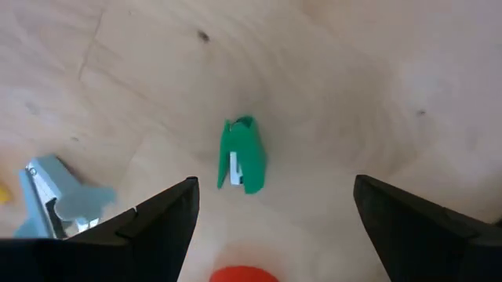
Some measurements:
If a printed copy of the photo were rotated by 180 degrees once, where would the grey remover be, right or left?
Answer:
right
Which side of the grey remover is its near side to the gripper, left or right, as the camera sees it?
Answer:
right
